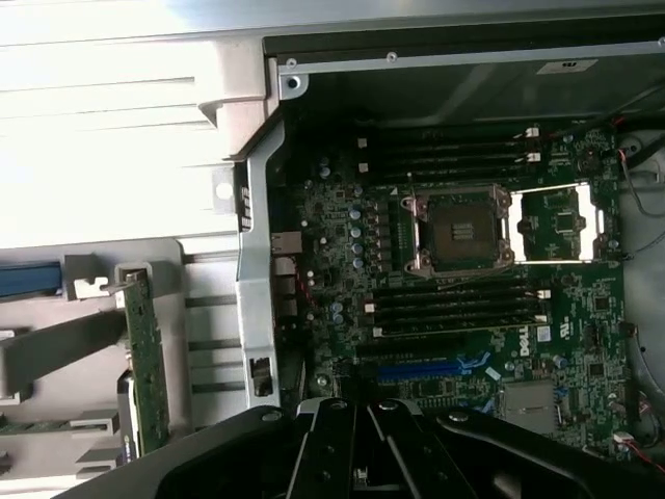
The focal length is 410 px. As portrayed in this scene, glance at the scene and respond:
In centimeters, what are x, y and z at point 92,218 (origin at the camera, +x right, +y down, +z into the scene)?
(-21.6, -3.2, 36.7)

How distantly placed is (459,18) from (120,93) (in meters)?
0.310

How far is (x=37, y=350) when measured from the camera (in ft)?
0.845

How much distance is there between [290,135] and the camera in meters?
0.239

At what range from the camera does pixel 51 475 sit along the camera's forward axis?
36.7 cm

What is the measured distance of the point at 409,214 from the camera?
35.2 cm

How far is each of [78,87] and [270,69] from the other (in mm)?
262

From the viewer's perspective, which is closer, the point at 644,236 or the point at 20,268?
the point at 20,268

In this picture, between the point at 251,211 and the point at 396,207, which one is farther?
the point at 396,207

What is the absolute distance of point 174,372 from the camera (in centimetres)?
36.7

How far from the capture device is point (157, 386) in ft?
1.084

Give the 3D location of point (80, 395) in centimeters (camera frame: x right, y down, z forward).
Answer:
(-22.6, 12.7, 36.5)

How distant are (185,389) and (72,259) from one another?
0.483 feet

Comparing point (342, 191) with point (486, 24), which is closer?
point (486, 24)

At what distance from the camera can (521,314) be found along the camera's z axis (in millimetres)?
352

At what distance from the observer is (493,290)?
0.353m

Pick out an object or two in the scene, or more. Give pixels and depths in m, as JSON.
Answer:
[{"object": "gpu", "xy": [145, 360], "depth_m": 0.308}, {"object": "motherboard", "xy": [343, 259], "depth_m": 0.352}]

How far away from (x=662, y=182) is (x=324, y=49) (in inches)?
13.84
